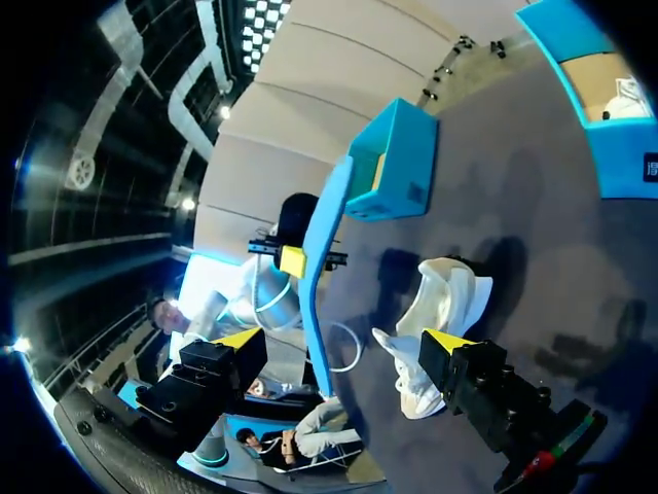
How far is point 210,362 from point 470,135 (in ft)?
1.831

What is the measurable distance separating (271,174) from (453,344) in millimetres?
1932

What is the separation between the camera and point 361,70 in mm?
1668

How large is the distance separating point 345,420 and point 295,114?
3.185 m

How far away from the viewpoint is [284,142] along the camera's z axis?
5.494ft

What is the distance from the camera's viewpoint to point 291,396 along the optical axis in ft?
7.738

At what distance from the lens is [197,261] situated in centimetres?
165.8

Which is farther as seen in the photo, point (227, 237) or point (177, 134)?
point (177, 134)

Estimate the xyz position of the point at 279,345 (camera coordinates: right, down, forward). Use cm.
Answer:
(-31.5, 44.7, 95.4)

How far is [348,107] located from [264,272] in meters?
2.228

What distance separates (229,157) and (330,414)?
2419 mm

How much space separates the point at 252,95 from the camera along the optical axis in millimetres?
1588

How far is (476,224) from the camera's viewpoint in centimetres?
34.4

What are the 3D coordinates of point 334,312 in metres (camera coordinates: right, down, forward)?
(-0.040, 0.251, 0.895)

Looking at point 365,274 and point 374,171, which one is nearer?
point 365,274

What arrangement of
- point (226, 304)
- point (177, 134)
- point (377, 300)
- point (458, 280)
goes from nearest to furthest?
point (458, 280) < point (377, 300) < point (226, 304) < point (177, 134)

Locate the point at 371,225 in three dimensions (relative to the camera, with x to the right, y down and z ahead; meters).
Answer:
(0.099, -0.097, 0.765)

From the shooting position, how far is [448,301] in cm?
32.6

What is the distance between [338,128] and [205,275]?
1.890 meters

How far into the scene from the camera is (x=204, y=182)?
1.606 meters

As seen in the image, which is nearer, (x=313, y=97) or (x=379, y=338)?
(x=379, y=338)

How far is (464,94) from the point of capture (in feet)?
4.482

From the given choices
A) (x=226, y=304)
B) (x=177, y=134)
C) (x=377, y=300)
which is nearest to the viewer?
(x=377, y=300)
